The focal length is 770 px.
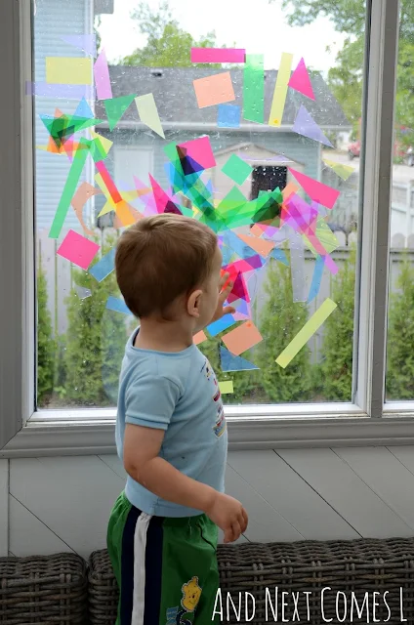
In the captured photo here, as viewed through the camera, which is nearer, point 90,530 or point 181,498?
point 181,498

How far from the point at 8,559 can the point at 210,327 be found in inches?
29.9

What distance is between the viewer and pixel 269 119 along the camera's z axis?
1.98 metres

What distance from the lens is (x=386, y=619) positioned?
1.88 meters

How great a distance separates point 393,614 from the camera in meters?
1.88

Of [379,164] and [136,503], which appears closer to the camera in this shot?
[136,503]

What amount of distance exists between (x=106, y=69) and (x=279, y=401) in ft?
3.17

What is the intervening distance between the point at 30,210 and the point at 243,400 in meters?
0.74

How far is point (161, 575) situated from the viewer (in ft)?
4.97

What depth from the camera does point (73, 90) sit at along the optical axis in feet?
6.20

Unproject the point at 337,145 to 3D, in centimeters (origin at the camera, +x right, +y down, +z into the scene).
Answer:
(34, -44, 201)

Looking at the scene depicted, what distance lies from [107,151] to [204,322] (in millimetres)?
621

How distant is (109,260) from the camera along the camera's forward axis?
6.41ft

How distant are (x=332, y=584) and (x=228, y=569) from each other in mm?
261

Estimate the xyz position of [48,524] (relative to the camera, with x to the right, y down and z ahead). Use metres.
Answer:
(-0.40, 0.53, 1.93)

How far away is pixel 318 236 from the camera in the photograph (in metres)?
2.02

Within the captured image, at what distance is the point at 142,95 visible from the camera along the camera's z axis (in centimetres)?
193

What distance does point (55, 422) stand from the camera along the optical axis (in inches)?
75.9

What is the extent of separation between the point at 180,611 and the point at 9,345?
29.5 inches

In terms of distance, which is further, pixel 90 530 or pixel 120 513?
pixel 90 530

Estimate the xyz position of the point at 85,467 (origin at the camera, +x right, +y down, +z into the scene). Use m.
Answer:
(-0.31, 0.39, 1.93)
